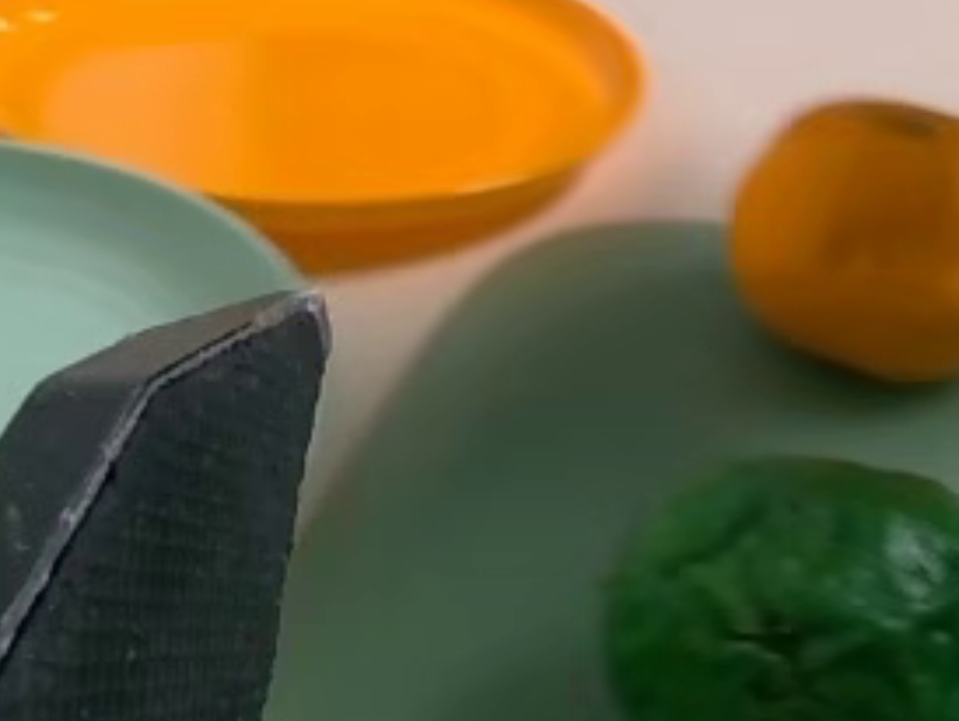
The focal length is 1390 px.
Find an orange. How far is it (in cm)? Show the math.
Position in the image: (894, 236)
Endpoints: (851, 372), (929, 111)
Span in the image = sqrt((929 - 851)**2 + (372 - 111)**2) = 272 px
Physical span ~ 6.0 cm
Distance from the camera = focal length * physical span / span in the image = 1390 * 6.0 / 272 = 30.7 cm
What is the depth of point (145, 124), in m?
0.385
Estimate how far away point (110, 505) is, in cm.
6.8
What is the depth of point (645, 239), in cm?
36.2
